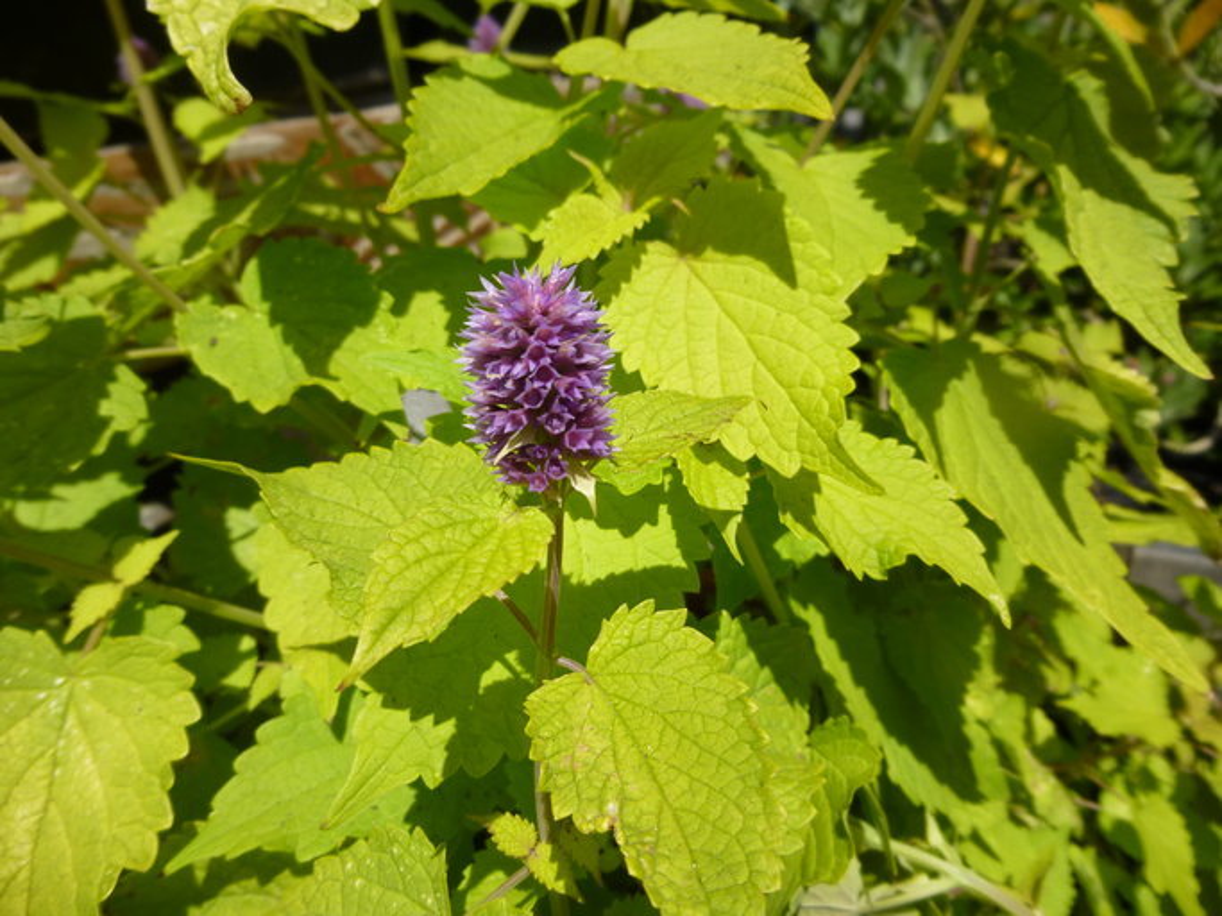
Question: How far does the camera sit from the green leaf seen at column 1024, row 480? In millimetres, please.
Answer: About 151 millimeters from the camera.

